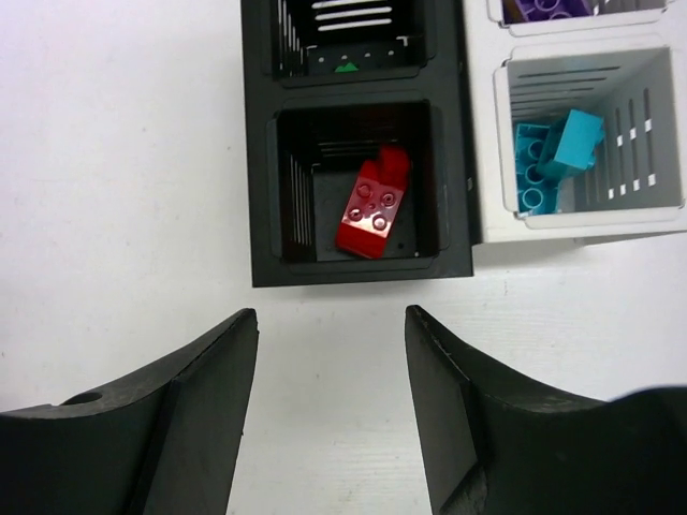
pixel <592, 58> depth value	0.199 meters.
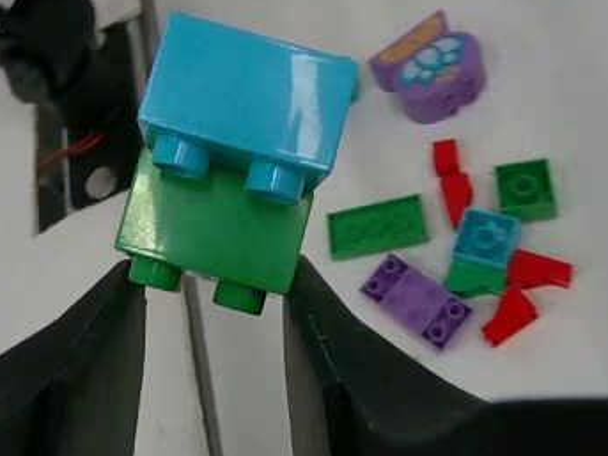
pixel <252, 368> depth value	0.460 meters.
